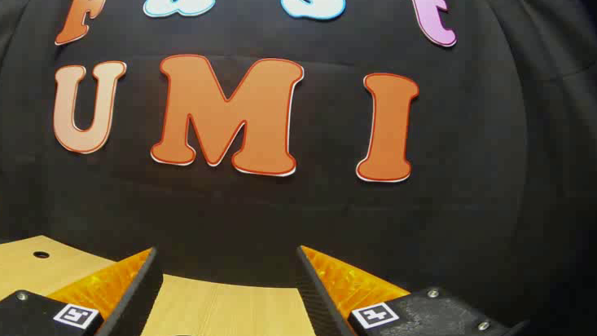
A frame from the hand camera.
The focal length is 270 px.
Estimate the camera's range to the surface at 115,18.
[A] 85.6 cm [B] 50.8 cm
[B]

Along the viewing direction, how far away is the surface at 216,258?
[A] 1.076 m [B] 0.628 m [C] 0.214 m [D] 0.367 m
[B]

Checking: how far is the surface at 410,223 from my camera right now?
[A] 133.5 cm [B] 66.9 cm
[B]

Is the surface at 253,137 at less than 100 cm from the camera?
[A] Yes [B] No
[A]

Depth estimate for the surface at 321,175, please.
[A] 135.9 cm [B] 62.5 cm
[B]

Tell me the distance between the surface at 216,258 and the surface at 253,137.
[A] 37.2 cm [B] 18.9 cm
[A]

